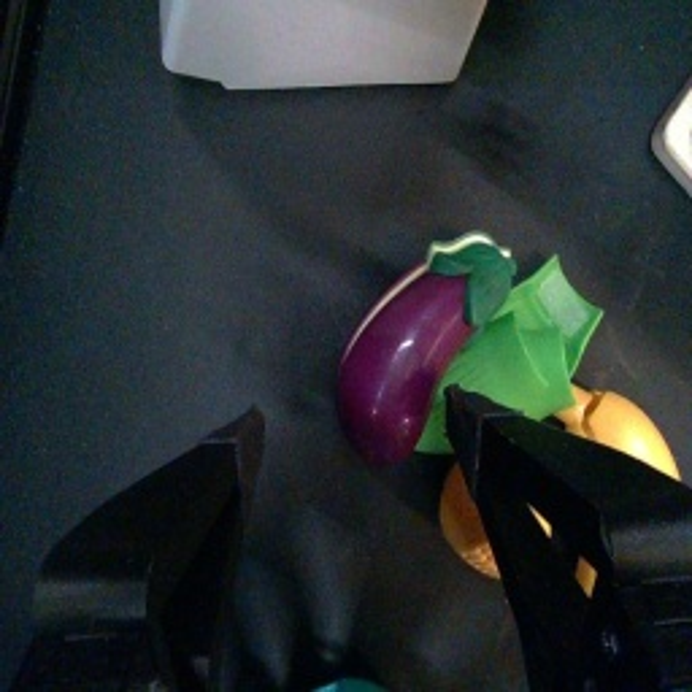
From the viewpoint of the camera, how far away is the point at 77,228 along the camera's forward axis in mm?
176

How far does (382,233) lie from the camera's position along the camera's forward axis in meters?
0.16

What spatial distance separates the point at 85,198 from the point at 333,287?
0.352 ft

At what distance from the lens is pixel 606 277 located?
6.24 inches

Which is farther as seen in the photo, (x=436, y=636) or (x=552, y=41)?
(x=436, y=636)

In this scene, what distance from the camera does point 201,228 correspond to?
0.17 metres

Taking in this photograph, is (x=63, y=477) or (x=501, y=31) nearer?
(x=501, y=31)

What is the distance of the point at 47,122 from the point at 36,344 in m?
0.07

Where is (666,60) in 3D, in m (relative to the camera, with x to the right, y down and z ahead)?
(0.112, -0.076, 0.148)

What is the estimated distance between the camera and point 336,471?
0.18 meters

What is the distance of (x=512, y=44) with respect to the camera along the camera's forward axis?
152 mm

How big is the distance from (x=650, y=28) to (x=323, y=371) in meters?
0.15

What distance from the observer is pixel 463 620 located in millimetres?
182

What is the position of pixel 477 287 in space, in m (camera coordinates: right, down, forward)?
(0.042, -0.015, 0.137)

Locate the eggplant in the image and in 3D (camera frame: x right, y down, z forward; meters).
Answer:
(406, 358), at (0.019, 0.002, 0.137)

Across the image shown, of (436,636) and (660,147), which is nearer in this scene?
(660,147)

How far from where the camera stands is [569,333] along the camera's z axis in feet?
0.50

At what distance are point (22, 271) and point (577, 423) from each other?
0.23 m
